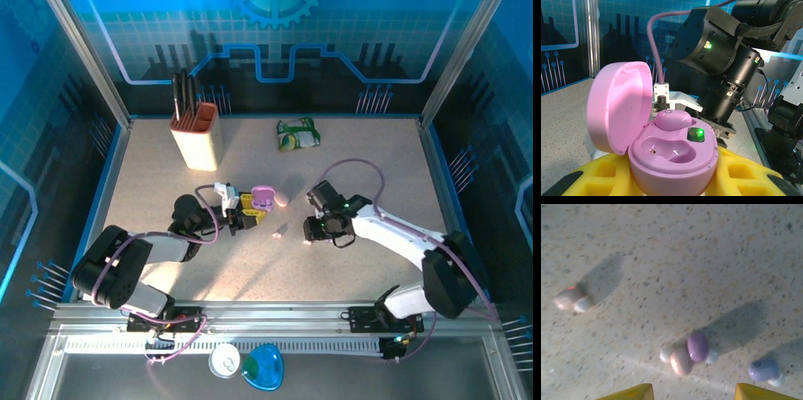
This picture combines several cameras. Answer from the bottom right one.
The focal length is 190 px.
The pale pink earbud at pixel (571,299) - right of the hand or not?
no

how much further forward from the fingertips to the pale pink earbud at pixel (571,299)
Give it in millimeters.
74 millimeters

